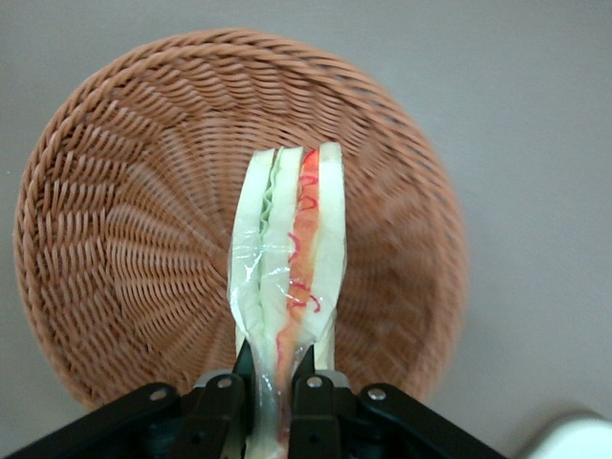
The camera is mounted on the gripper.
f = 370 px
The spot at pixel <420, 424> appears at a camera distance of 9.6cm.
From the look of it, the sandwich at <292, 258> is 15.7cm from the camera.
The depth gap between the spot at pixel <396, 394> and the farther spot at pixel <94, 22> is 16.2cm.
The camera sees the spot at pixel <575, 250> at a depth of 26.1cm.
The distance from the camera to the spot at pixel <541, 317> is 27.0cm.
From the sandwich at <292, 258> to the spot at pixel <575, 250> it is 22.1cm.
The z-distance from the camera to the spot at pixel <190, 320> is 28.5cm.
The spot at pixel <448, 135> has a depth from the camera of 25.8cm.
